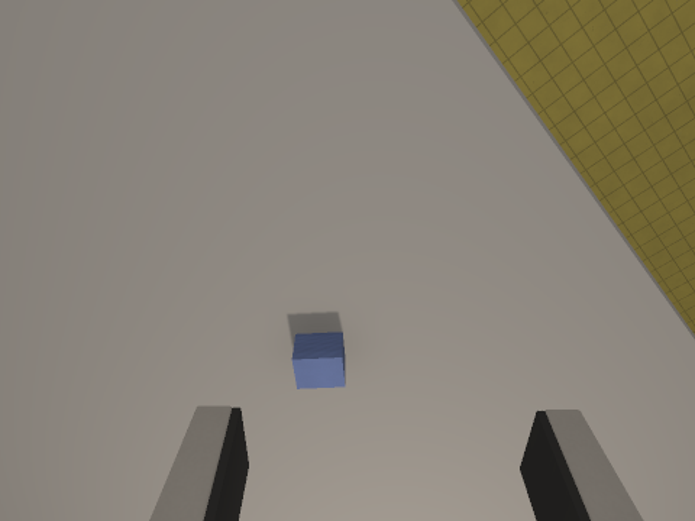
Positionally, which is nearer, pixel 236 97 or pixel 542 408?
pixel 236 97

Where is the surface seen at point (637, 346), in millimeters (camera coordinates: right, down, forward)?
(227, 67, 399)

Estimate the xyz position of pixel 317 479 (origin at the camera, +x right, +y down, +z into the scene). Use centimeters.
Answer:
(-2.9, 21.6, 50.1)

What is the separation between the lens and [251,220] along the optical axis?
339mm

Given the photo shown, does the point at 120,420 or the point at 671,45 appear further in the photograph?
the point at 671,45

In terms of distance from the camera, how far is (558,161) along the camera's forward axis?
1.031 ft

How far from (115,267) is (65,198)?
2.24 inches

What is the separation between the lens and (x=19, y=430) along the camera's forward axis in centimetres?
46.3

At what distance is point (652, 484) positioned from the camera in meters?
0.500

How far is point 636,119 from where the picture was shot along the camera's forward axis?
3.145ft

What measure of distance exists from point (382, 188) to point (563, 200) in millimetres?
117

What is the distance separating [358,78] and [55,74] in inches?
6.74

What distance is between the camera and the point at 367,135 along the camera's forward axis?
1.004 feet

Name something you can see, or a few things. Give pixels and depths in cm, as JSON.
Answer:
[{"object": "block", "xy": [319, 361], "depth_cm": 37.2}]

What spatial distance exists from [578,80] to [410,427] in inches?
29.73

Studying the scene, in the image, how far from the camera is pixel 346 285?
1.210 ft

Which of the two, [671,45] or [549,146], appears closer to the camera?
[549,146]

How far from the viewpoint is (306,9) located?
0.268 metres
